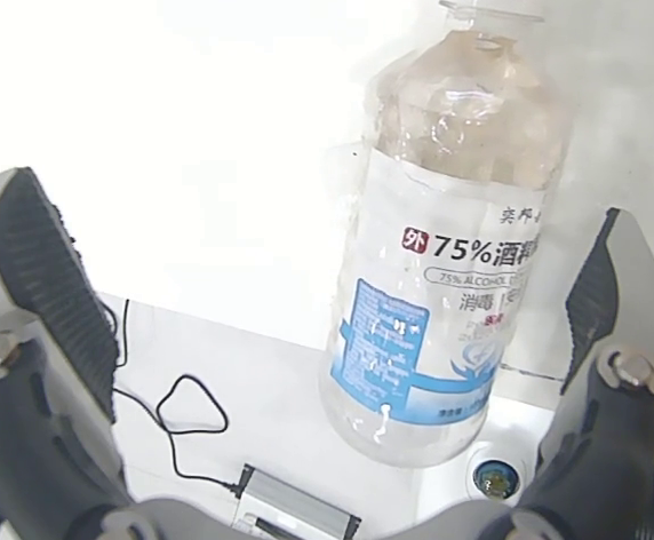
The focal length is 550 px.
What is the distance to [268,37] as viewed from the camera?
0.21m

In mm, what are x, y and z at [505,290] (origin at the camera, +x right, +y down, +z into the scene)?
(56, 6, 173)

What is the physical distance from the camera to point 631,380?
3.51 inches

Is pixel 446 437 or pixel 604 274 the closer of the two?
pixel 604 274

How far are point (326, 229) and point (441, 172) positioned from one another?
96mm

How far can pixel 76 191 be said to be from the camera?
280 millimetres

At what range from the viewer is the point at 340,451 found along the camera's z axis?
1.18 metres

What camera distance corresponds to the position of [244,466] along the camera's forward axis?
1286 millimetres

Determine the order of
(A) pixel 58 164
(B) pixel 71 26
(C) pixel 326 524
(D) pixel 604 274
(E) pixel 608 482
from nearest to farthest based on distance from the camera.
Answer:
(E) pixel 608 482 → (D) pixel 604 274 → (B) pixel 71 26 → (A) pixel 58 164 → (C) pixel 326 524

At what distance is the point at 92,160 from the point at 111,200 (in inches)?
0.88

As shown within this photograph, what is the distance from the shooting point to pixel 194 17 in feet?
0.70

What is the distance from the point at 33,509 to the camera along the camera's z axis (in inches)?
2.81

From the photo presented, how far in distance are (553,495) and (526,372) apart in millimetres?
184

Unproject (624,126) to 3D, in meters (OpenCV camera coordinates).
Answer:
(0.105, -0.050, 0.185)

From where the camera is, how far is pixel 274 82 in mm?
217

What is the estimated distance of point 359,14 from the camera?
19.3 cm

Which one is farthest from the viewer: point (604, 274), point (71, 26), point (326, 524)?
point (326, 524)

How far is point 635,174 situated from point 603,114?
0.083ft

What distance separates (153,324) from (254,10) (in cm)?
103.2

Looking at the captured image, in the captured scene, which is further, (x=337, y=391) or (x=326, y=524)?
(x=326, y=524)

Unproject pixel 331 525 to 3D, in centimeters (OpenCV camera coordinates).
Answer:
(0.8, 53.7, 123.3)

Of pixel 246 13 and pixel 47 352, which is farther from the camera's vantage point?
pixel 246 13

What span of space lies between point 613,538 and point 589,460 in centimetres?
1.0
